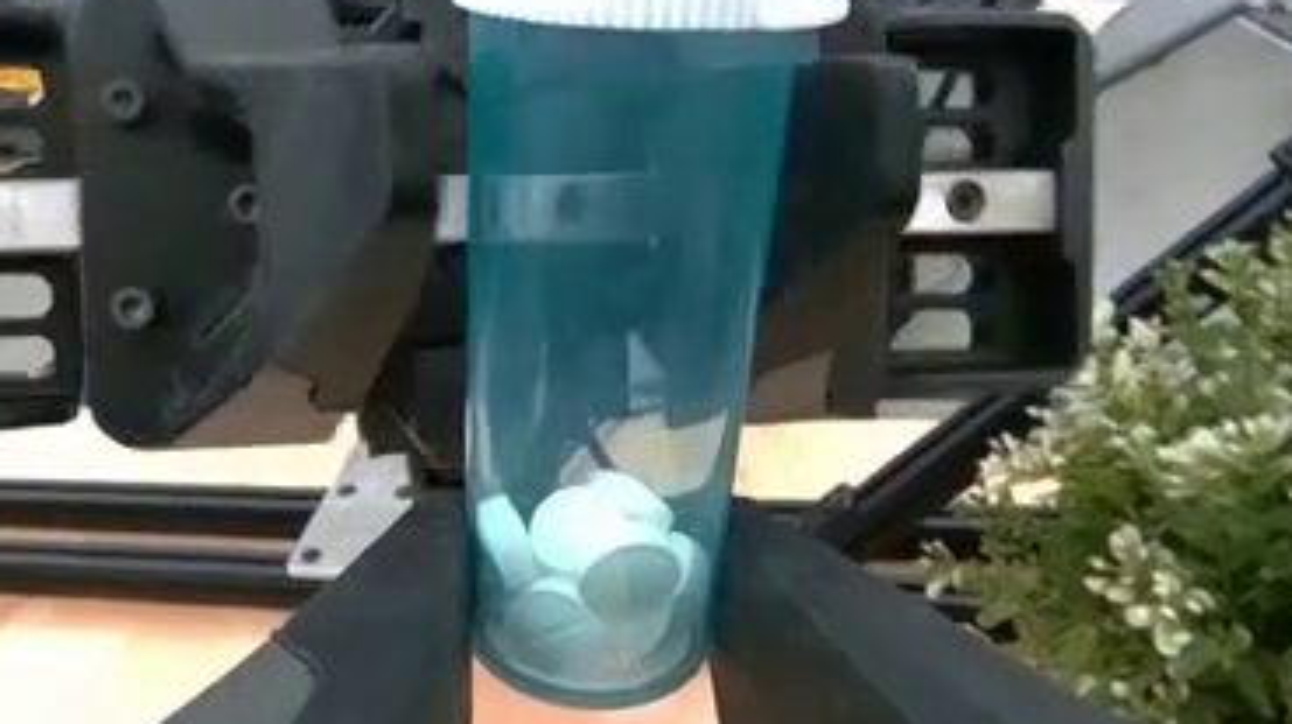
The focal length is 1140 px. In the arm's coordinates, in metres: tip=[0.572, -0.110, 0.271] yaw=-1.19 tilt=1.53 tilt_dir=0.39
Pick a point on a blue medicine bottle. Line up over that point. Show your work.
Blue medicine bottle: pixel (635, 323)
Spot straight below the gripper: below the picture
Error right in the picture ≈ 0.003 m
Error up in the picture ≈ -0.013 m, after correcting for the viewing angle (in raw pixels, the point is above the landing spot)
Picture right, in the arm's axes = (cos(yaw), sin(yaw)) = (cos(-1.19), sin(-1.19)) = (0.372, -0.928)
Picture up, in the arm's axes = (-sin(yaw), cos(yaw)) = (0.928, 0.372)
Move = error right × picture right + error up × picture up = 0.003 × (0.372, -0.928) + (-0.013) × (0.928, 0.372) = (-0.011, -0.008) m
Target = tip + move = (0.572, -0.110) + (-0.011, -0.008) = (0.561, -0.118) m
Length of the move = √((-0.011)² + (-0.008)²) = 0.014 m
Lined up before the move (within 0.02 m)? 0.014 < 0.02, so yes
